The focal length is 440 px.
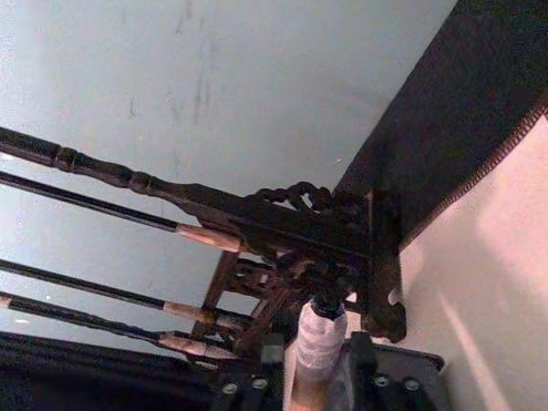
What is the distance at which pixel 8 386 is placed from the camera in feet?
3.267

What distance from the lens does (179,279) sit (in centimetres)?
71.9

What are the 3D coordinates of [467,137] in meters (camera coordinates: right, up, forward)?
(0.106, 0.037, 0.233)

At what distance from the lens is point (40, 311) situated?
410mm

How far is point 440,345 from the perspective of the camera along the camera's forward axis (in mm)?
202

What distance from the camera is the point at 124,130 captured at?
0.452 m

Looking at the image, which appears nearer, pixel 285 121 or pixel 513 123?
pixel 513 123

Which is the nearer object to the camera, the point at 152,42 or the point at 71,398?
the point at 152,42

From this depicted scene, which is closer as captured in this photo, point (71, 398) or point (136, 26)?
point (136, 26)

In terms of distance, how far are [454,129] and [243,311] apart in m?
0.628

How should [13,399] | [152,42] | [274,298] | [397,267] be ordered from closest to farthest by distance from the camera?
[397,267]
[274,298]
[152,42]
[13,399]

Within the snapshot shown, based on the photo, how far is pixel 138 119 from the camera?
0.437 meters

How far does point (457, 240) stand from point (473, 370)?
6.3cm

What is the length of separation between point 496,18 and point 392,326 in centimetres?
18.0

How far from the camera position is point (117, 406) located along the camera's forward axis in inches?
40.12

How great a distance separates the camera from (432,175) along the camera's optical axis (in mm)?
262

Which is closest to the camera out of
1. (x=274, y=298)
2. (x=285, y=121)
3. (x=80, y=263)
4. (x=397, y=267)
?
(x=397, y=267)

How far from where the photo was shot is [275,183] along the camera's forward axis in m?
0.489

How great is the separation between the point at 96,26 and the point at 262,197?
0.709ft

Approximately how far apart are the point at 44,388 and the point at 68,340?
0.361ft

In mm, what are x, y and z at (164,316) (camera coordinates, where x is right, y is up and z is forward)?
(-215, -218, 866)

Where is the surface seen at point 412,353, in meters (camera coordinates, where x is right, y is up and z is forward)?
(0.061, -0.066, 0.188)

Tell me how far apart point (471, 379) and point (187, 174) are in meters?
0.384
